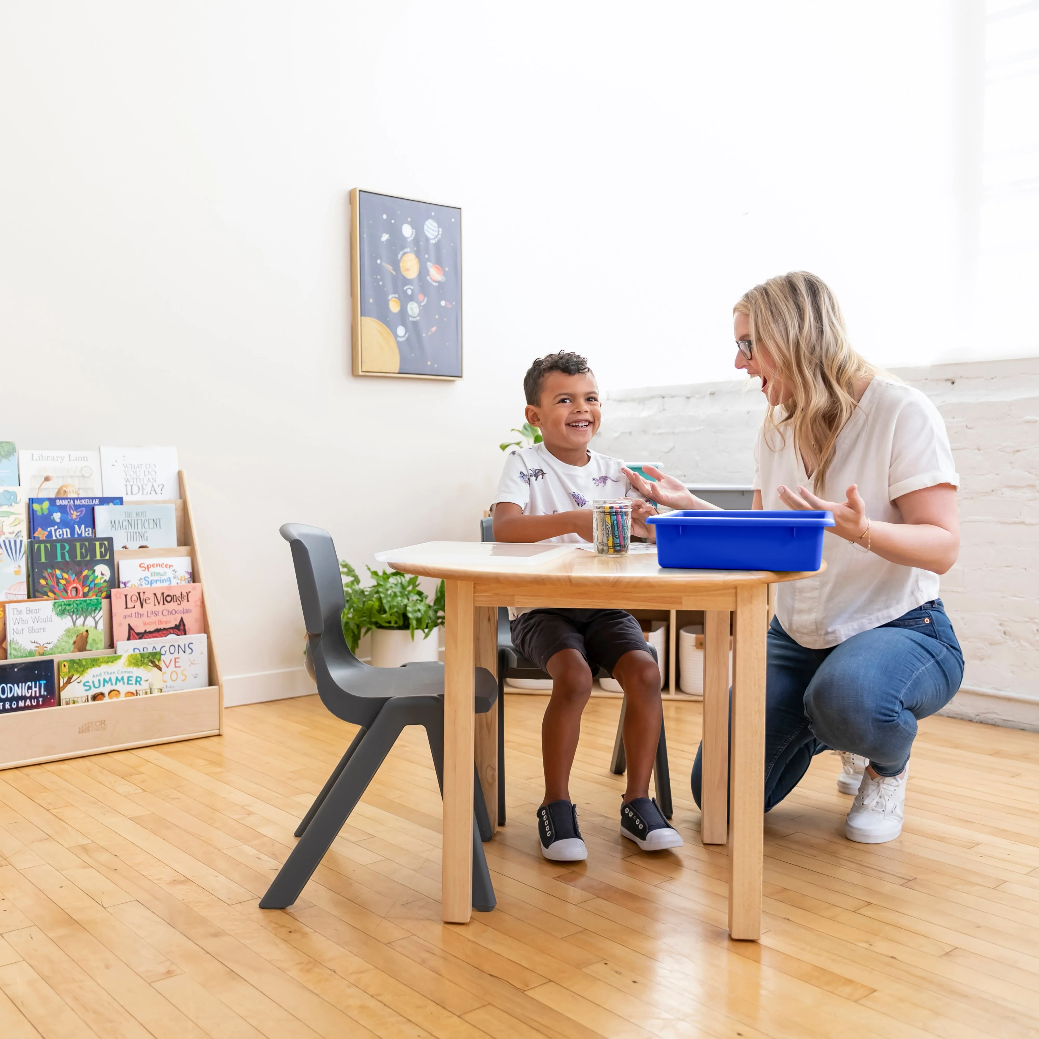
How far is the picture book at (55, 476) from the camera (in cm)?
294.7
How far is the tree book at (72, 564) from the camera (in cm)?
288.3
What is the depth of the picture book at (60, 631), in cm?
281.4
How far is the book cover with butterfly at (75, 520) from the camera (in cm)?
288.9
